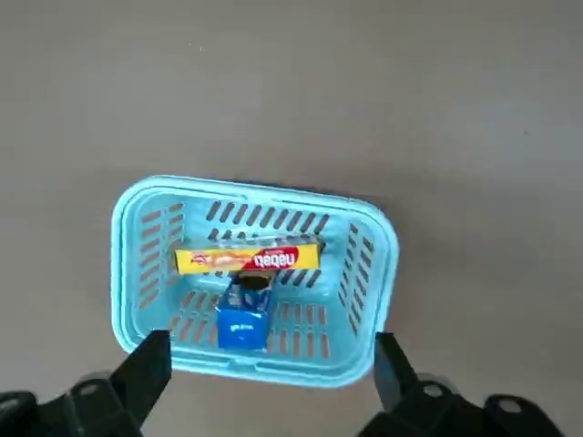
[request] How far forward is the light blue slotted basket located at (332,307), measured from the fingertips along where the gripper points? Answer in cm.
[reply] 40.0 centimetres
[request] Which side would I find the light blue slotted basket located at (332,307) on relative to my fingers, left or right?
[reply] right
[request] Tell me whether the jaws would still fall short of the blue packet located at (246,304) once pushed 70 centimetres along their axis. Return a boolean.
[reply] false
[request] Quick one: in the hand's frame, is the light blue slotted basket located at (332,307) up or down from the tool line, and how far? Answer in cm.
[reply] 13.6 centimetres down
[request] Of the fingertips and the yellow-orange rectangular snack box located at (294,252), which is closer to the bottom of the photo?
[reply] the fingertips
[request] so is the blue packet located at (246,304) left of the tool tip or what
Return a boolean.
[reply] true
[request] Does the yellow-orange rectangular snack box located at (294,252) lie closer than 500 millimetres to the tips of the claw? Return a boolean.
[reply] true
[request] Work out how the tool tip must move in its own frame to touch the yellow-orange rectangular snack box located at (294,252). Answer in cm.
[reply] 0.5 centimetres to the right, 3.0 centimetres down, 32.5 centimetres forward
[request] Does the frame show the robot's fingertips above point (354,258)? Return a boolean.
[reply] false
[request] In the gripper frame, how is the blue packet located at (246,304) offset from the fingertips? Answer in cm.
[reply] 5.4 centimetres to the left, 8.4 centimetres down, 27.0 centimetres forward
